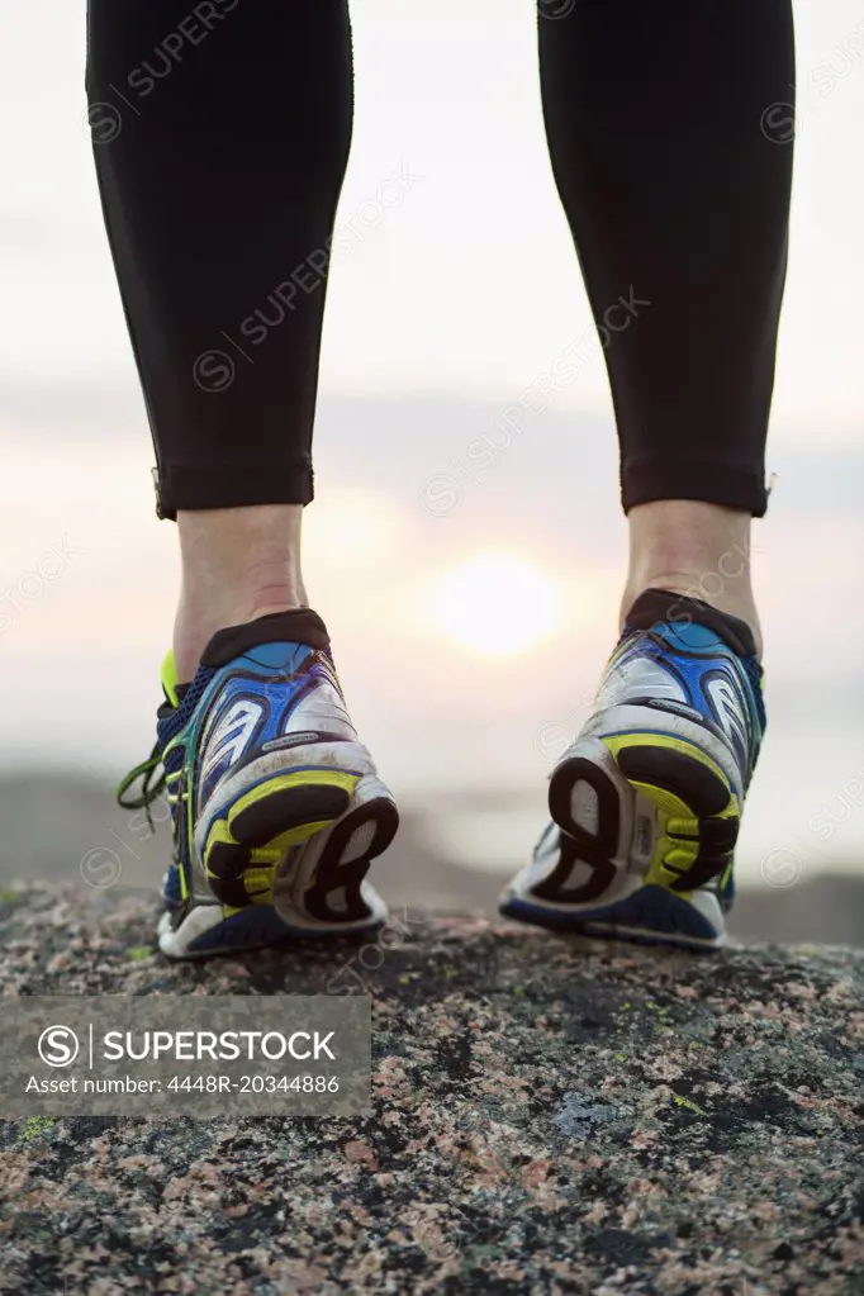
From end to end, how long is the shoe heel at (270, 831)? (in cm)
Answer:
About 8.7 cm, I think.
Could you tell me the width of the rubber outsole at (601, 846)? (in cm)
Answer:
11.9 cm
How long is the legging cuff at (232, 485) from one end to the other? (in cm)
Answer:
I'd guess 8.4 cm.
